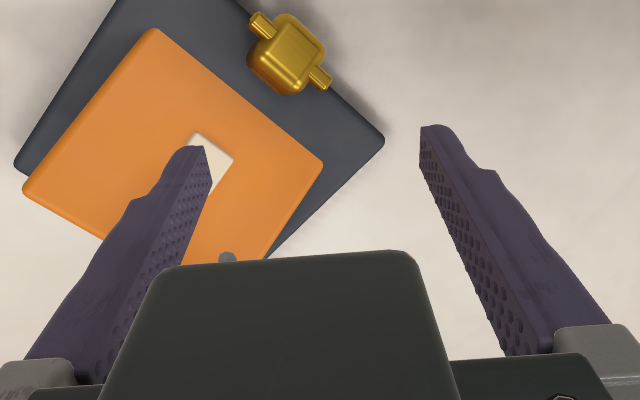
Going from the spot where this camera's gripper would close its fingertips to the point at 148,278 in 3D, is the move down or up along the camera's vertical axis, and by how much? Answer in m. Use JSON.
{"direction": "down", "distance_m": 0.036}

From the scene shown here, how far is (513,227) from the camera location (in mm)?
104

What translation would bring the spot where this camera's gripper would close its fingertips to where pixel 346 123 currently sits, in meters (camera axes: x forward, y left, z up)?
(0.102, -0.019, 0.030)

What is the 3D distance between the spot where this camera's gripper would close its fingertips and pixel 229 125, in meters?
0.105

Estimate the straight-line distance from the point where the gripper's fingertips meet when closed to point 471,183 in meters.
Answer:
0.065

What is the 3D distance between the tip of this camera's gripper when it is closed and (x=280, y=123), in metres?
0.106

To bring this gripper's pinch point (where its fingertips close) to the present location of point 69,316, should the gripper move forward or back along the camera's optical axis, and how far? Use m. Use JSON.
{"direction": "back", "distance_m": 0.077}

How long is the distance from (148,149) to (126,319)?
16.3cm

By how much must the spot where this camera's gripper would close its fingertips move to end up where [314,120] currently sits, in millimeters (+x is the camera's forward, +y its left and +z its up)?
(100, 1, 32)

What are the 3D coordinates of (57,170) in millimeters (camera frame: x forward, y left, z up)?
(223, 134, 15)

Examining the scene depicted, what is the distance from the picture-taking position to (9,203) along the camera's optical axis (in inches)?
12.04

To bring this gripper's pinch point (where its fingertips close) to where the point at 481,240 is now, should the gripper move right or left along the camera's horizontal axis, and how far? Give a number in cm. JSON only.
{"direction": "right", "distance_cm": 4.1}

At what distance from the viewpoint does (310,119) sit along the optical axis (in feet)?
0.877

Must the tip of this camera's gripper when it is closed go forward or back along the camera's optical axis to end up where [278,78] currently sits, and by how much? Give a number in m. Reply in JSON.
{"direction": "forward", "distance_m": 0.068}

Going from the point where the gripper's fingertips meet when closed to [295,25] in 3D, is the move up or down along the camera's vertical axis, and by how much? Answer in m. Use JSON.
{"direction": "up", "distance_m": 0.076}

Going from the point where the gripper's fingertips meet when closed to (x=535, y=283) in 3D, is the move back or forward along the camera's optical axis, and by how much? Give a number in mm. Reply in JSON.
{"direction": "back", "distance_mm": 80}

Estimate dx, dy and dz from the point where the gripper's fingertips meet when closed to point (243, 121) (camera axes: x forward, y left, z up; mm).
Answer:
(92, 43, 29)

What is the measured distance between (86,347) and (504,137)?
0.289 metres

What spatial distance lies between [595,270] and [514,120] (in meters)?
0.171

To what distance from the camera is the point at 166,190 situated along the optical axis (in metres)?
0.134
